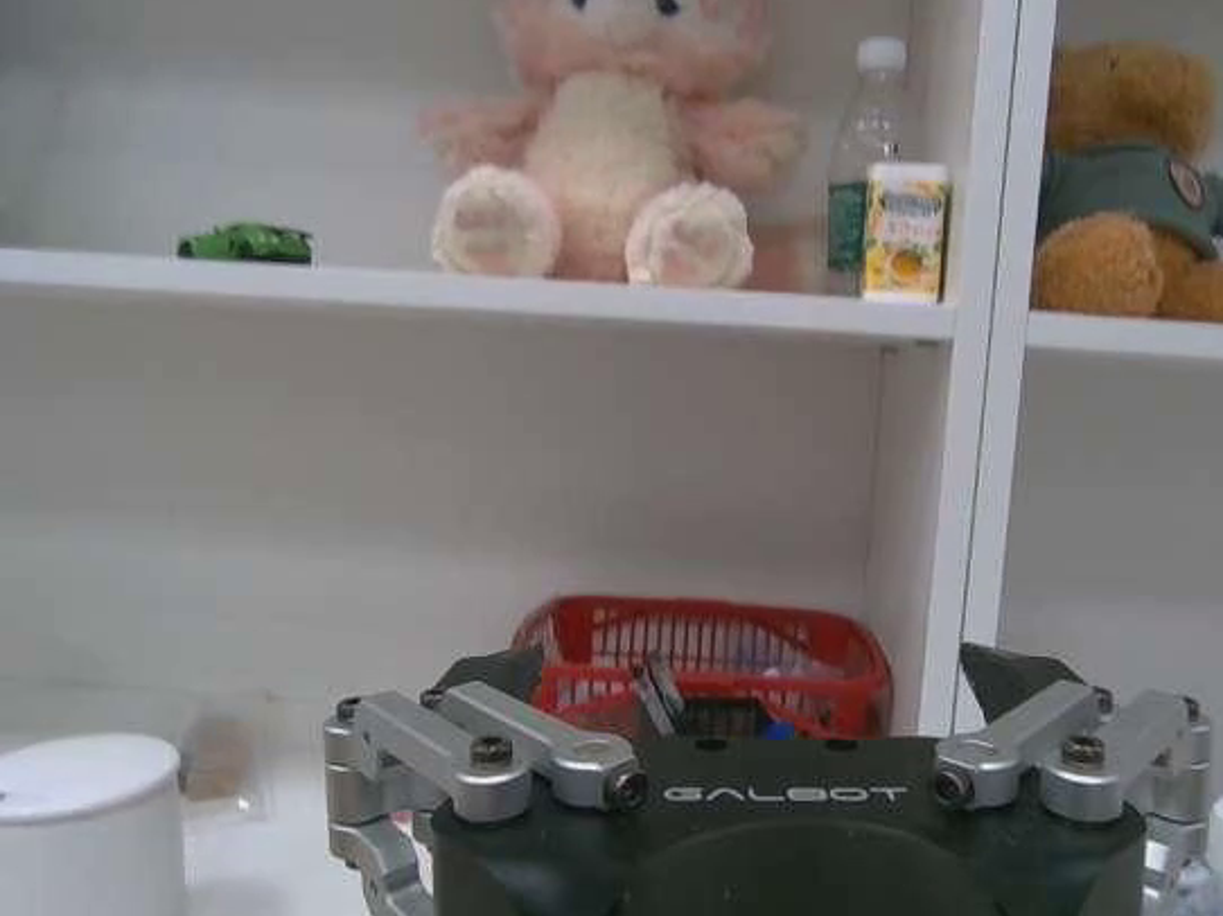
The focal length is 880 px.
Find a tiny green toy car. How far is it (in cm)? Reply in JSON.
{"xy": [247, 242], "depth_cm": 48.6}
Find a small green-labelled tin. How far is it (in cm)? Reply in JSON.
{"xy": [908, 233], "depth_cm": 49.0}
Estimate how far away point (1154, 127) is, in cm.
58.4
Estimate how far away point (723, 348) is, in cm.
70.8
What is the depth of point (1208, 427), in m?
0.70
